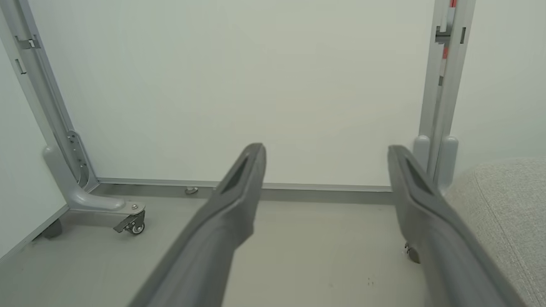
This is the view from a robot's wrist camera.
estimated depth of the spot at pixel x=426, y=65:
609 mm
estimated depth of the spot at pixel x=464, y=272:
59 mm
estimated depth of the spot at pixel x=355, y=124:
713 mm
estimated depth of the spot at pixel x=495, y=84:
590 mm
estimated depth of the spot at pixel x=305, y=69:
671 mm
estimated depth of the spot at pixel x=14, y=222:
721 mm
